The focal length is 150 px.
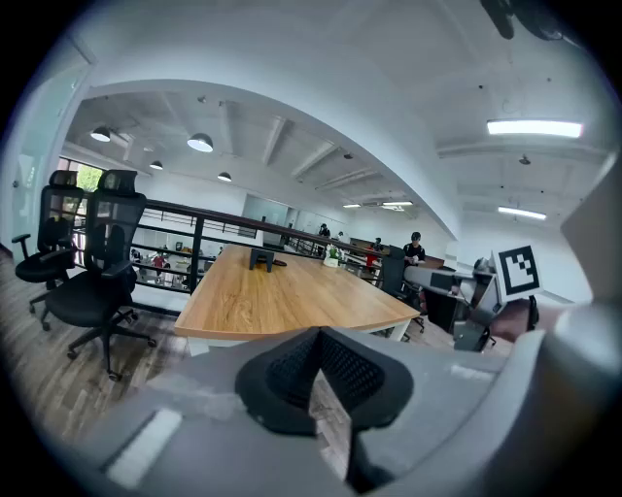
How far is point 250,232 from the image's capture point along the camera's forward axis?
19.248ft

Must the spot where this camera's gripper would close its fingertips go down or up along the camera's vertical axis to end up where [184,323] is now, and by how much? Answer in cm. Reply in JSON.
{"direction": "down", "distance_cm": 11.4}

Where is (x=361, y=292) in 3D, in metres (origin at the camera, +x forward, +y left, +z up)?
(0.819, -0.273, -0.242)

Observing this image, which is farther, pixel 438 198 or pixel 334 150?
pixel 334 150

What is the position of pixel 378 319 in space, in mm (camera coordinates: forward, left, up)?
(539, -261, -280)

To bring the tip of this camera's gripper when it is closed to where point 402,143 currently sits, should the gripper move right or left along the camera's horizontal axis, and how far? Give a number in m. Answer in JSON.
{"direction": "right", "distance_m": 1.412}

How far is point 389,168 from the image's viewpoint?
178.9cm

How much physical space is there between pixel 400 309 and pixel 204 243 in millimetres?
5646

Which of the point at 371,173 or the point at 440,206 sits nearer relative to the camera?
the point at 440,206

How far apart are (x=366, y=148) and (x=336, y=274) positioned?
63.15 inches

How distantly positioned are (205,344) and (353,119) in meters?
2.254

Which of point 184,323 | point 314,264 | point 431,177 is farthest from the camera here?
point 431,177

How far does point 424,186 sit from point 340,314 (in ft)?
10.025

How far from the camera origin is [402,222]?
17.561 feet

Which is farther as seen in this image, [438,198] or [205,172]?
[205,172]

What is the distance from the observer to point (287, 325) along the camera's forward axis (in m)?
0.378

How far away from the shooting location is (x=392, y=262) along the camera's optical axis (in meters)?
1.912

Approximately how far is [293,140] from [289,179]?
2308 millimetres

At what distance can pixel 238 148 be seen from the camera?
420.5 centimetres

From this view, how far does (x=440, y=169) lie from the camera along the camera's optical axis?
2559 millimetres

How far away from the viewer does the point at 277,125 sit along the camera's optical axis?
3012 millimetres

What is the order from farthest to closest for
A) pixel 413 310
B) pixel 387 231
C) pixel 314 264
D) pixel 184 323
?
pixel 387 231
pixel 314 264
pixel 413 310
pixel 184 323

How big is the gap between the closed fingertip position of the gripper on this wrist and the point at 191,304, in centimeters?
41.6

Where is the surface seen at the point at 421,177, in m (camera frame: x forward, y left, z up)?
(2.216, -1.995, 1.389)

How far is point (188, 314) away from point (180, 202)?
6283 millimetres

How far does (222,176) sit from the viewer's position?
4351mm

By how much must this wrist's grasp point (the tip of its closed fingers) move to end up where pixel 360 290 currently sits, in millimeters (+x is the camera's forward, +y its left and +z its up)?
(735, -266, -184)
